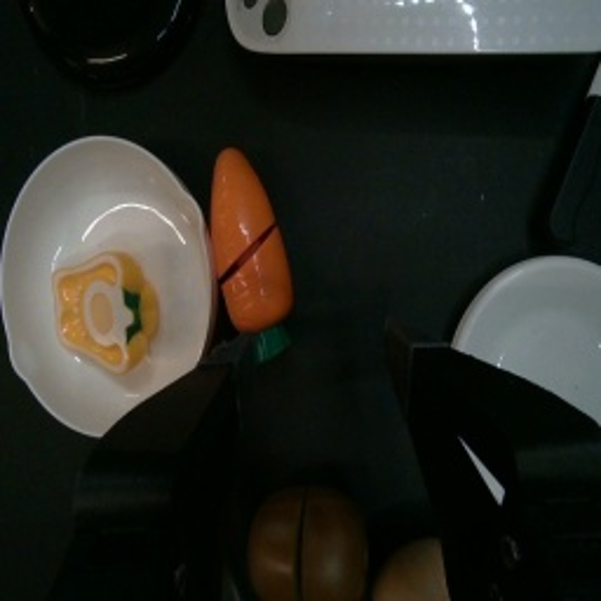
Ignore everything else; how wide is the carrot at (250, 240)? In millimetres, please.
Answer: 33mm
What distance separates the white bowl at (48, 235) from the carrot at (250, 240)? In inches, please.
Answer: 4.8in
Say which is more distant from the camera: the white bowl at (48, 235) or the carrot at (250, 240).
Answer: the white bowl
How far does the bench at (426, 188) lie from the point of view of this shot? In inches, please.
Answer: 8.0in
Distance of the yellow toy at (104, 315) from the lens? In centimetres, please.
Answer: 19.3cm
